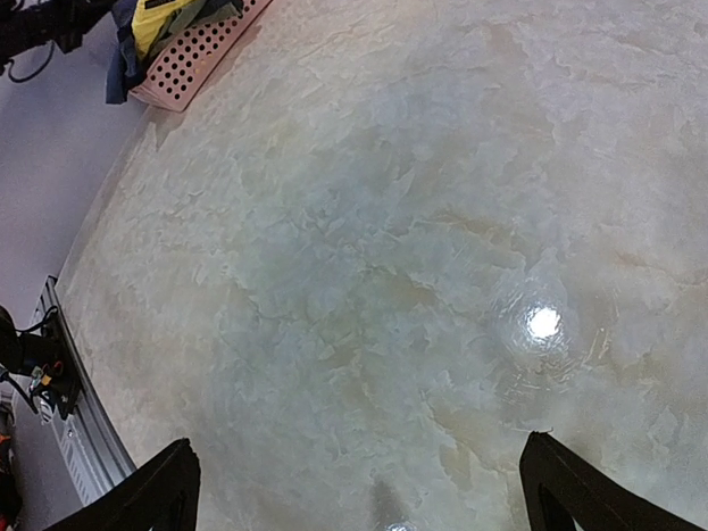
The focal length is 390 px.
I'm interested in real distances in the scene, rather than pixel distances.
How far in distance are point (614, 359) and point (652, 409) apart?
1.37 inches

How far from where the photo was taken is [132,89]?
413mm

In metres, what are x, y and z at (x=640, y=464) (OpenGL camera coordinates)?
(0.142, -0.099, -0.138)

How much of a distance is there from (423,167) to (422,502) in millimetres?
211

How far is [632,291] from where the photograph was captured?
0.169 m

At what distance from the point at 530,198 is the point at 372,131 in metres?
0.136

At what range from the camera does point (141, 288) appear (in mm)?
381

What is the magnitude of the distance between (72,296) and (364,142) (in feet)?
1.651

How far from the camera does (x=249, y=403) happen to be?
26.3 centimetres

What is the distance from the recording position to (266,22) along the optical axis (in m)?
0.462

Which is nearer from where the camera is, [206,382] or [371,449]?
[371,449]

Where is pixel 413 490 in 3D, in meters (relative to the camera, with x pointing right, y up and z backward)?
(0.033, -0.126, -0.190)

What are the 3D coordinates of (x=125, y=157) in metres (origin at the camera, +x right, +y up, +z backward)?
(-0.369, 0.174, -0.537)

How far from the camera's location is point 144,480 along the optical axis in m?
0.069

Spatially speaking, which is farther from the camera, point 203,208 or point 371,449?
point 203,208

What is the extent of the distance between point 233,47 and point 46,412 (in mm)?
615

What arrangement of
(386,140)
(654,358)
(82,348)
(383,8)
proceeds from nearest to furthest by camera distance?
(654,358)
(386,140)
(383,8)
(82,348)

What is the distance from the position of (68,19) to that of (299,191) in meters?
0.418

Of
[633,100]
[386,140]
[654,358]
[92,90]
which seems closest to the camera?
[654,358]

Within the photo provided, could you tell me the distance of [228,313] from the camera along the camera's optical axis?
301 millimetres

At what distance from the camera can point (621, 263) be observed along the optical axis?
17.6 cm

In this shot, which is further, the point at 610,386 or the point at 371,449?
the point at 371,449

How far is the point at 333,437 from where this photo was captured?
22.4cm
